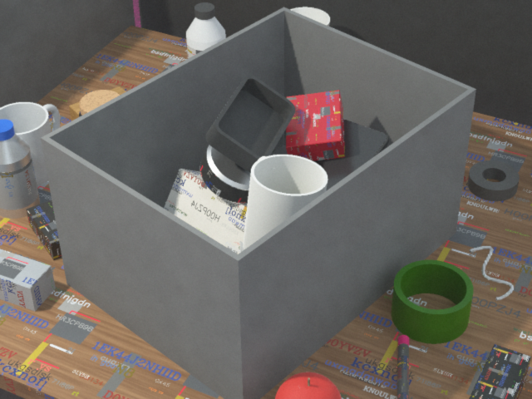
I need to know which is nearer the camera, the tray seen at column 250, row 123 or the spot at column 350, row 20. The tray seen at column 250, row 123
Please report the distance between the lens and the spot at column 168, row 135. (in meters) About 1.28 metres
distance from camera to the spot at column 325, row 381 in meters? About 1.06 metres
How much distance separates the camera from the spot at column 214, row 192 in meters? About 1.21 metres
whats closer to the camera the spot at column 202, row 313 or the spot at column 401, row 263 The spot at column 202, row 313
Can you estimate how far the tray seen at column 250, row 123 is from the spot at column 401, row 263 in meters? About 0.25 metres
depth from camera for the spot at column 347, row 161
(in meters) About 1.24 metres
